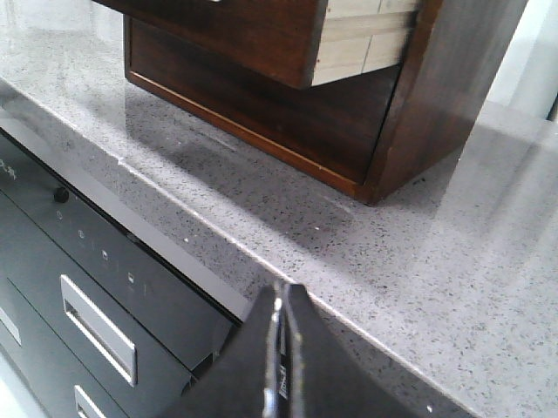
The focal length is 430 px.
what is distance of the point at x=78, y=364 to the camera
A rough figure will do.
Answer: 65 cm
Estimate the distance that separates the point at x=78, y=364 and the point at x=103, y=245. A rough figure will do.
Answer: 30 cm
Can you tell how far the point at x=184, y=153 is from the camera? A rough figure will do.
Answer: 38 cm
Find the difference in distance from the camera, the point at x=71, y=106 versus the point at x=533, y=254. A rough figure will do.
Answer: 9 cm
